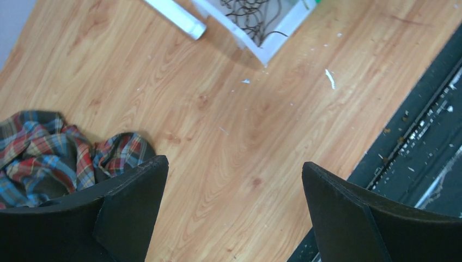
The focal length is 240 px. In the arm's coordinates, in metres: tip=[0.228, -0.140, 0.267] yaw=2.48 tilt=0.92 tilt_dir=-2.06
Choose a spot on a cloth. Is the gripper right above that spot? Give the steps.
Cloth: at (53, 164)
Going straight down, the gripper lands at: (267, 150)
Gap right in the image ≈ -0.360 m
Gap up in the image ≈ -0.034 m
Image right, in the arm's axes = (cos(yaw), sin(yaw)) = (cos(2.48), sin(2.48)) = (-0.789, 0.614)
Image up, in the arm's axes = (-sin(yaw), cos(yaw)) = (-0.614, -0.789)
Move = gap right × image right + gap up × image up = -0.360 × (-0.789, 0.614) + (-0.034) × (-0.614, -0.789) = (0.305, -0.194) m
New position = tip + move = (0.228, -0.140) + (0.305, -0.194) = (0.533, -0.334) m
Distance to move = √(0.305² + (-0.194)²) = 0.361 m
Lined up (within 0.02 m)? 0.361 ≥ 0.02, so no
